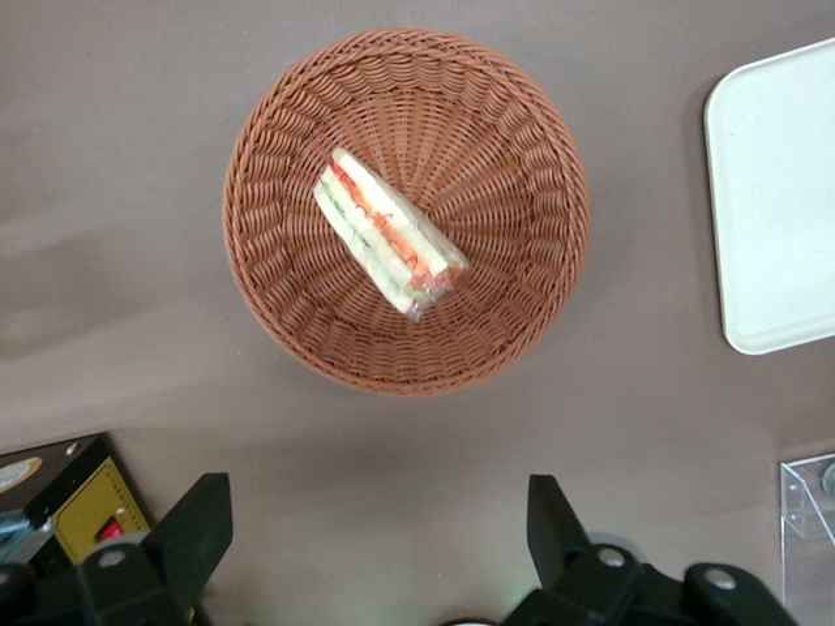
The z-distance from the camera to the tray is 17.7 in.
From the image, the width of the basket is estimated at 11.3 in.
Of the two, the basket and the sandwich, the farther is the basket.
